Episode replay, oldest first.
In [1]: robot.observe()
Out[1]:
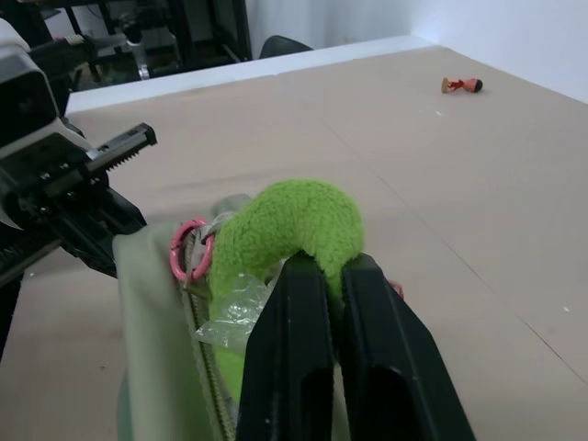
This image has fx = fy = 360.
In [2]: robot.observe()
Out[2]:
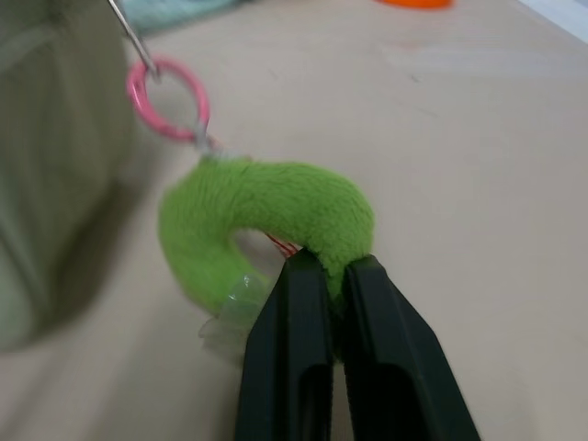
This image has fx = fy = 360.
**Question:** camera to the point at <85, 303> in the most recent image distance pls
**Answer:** 124 millimeters

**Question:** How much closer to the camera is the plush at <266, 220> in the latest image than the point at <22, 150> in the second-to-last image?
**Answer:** 66 millimeters

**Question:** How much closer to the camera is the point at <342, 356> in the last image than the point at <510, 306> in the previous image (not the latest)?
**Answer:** 203 millimeters

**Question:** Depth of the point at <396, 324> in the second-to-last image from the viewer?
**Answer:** 65 millimeters

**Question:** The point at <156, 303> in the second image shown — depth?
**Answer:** 125 millimeters

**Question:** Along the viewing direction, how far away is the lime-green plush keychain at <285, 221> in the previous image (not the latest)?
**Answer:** 89 millimeters

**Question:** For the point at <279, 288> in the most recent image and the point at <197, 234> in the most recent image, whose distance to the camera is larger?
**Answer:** the point at <197, 234> in the most recent image

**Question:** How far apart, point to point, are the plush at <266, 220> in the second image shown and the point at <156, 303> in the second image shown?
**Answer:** 59 millimeters

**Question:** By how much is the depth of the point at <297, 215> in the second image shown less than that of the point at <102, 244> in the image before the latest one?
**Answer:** 79 millimeters

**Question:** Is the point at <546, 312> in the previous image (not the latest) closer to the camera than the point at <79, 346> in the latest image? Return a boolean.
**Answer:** false

